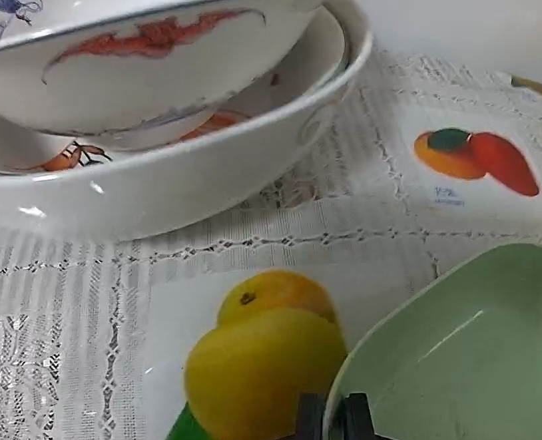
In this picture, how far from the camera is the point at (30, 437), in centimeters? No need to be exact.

11 cm

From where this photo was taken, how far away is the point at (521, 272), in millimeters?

135 mm

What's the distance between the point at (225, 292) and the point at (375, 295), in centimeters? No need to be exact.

6 cm

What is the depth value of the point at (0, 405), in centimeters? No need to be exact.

12 cm

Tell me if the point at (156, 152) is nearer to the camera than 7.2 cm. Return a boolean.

False

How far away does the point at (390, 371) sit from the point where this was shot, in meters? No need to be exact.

0.12 m

